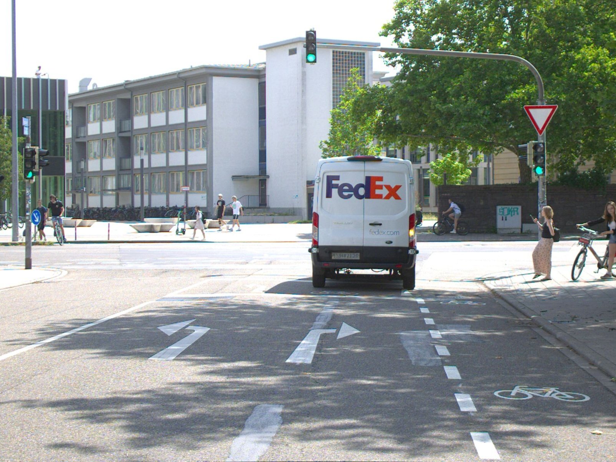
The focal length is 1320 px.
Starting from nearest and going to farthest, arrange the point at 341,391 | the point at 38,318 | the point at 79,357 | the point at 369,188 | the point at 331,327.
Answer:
the point at 341,391 < the point at 79,357 < the point at 331,327 < the point at 38,318 < the point at 369,188

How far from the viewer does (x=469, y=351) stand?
48.2ft

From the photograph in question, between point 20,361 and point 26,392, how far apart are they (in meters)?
2.37

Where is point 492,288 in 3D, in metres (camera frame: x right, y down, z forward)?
(3.79, 1.16, 27.06)

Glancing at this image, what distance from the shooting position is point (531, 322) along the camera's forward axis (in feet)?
62.0

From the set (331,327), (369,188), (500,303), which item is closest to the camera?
(331,327)

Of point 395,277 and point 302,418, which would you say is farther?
point 395,277

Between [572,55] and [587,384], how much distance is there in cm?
5655

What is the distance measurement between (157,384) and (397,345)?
4337mm

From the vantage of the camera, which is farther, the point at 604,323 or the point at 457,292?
the point at 457,292

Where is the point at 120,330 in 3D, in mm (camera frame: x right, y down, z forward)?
(-2340, 1233, 16442)

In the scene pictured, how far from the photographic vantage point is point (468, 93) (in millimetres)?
60279

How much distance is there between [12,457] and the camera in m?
8.07

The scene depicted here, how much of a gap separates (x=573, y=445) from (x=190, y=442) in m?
2.56

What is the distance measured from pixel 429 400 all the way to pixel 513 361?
3.19 m

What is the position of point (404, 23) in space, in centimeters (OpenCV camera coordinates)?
(495, -1061, 6796)

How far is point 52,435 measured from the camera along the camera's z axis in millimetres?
8834

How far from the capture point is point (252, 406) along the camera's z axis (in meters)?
10.3

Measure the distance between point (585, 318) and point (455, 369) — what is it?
6329 mm

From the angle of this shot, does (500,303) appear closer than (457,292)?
Yes

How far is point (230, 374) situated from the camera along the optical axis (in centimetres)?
1226

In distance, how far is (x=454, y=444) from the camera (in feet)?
28.5

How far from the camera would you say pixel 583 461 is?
823 cm
